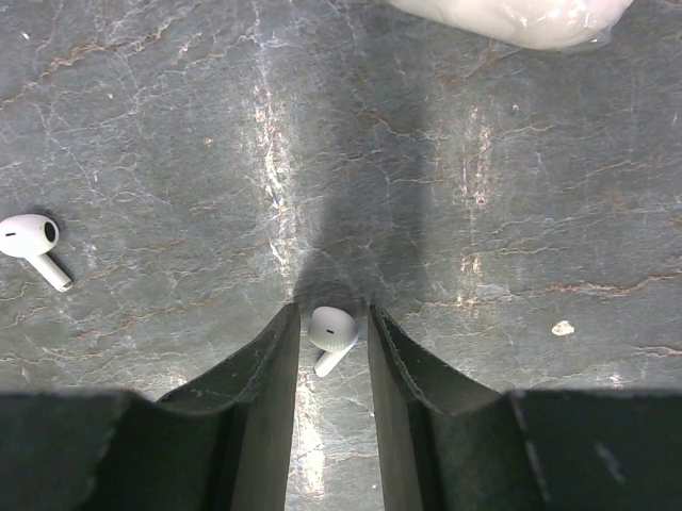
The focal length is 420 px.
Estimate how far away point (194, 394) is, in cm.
7.3
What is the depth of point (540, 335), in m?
0.147
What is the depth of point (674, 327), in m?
0.140
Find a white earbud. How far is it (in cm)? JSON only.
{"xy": [29, 236], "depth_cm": 14.4}
